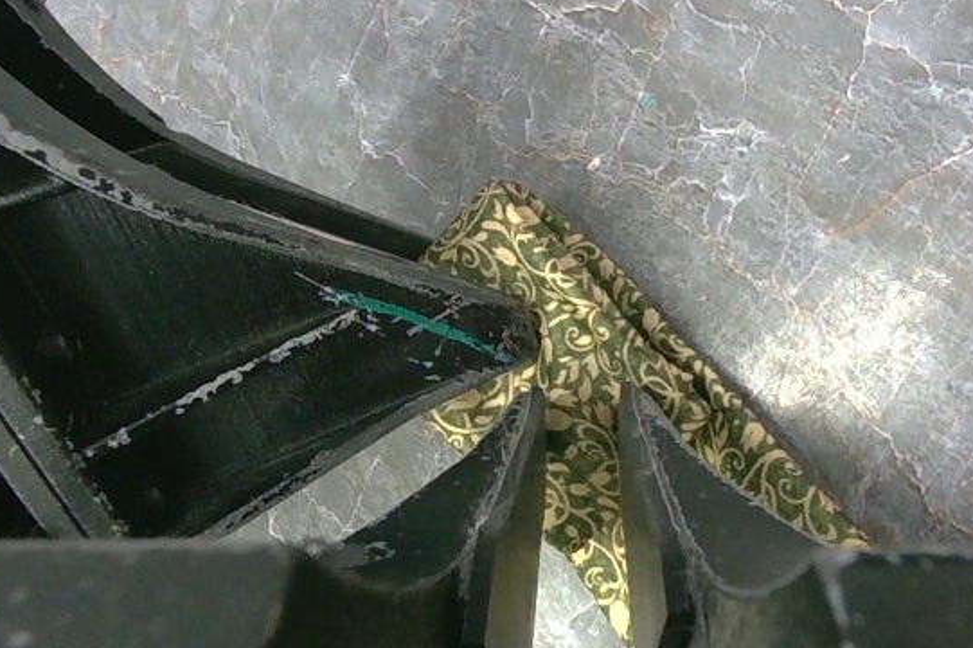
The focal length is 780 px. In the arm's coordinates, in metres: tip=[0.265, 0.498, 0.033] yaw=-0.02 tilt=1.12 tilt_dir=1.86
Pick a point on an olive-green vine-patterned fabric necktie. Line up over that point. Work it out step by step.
Olive-green vine-patterned fabric necktie: pixel (511, 249)
Where the gripper would land: (594, 407)
Gap right in the picture ≈ -0.017 m
Gap up in the picture ≈ 0.033 m
Picture right, in the arm's axes = (cos(yaw), sin(yaw)) = (cos(-0.02), sin(-0.02)) = (1.000, -0.020)
Picture up, in the arm's axes = (-sin(yaw), cos(yaw)) = (0.020, 1.000)
Move = gap right × picture right + gap up × picture up = -0.017 × (1.000, -0.020) + 0.033 × (0.020, 1.000) = (-0.016, 0.033) m
Goal = tip + move = (0.265, 0.498) + (-0.016, 0.033) = (0.249, 0.531) m
Length of the move = √((-0.016)² + 0.033²) = 0.037 m
Lined up before moving (within 0.02 m)? 0.037 ≥ 0.02, so no
